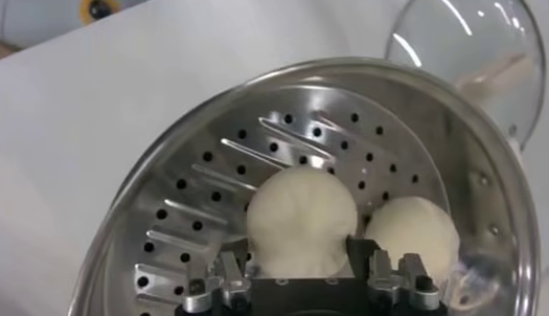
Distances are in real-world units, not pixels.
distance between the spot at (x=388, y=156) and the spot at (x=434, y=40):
0.263 m
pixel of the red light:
can't see any red light
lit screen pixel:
lit screen not found
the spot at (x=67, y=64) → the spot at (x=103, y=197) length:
0.132 m
